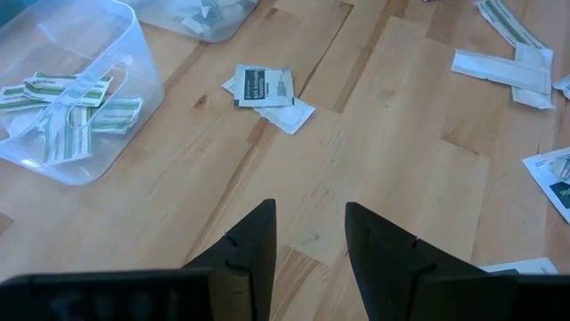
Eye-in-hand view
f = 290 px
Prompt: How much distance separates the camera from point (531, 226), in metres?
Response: Roughly 0.215 m.

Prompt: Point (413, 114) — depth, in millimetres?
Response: Roughly 265 mm.

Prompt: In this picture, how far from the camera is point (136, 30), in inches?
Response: The camera is 8.5 in from point (136, 30).

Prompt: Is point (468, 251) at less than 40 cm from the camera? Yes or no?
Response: yes

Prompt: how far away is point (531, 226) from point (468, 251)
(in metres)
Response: About 0.055 m apart.

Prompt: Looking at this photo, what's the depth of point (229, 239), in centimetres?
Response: Its depth is about 7.4 cm.

